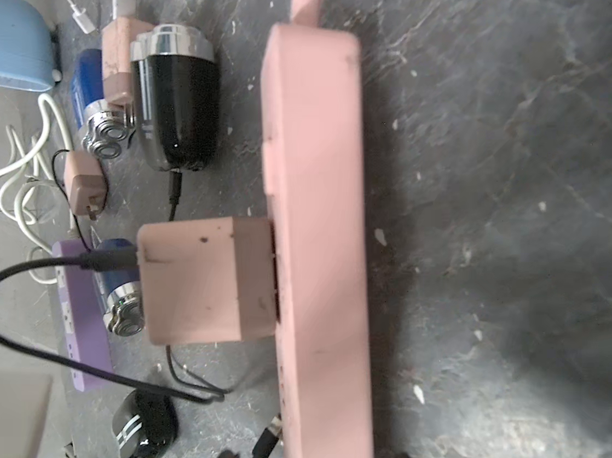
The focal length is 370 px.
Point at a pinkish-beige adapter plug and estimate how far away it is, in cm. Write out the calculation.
Position in the image: (82, 171)
Edges: (64, 185), (106, 185)
Size in pixels = 106 - 64 = 42 px
Real size: about 3.9 cm
Depth = focal length * real size / size in pixels = 370 * 3.9 / 42 = 34.4 cm
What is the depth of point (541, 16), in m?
0.10
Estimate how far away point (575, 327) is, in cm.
10.1
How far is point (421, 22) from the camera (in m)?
0.12
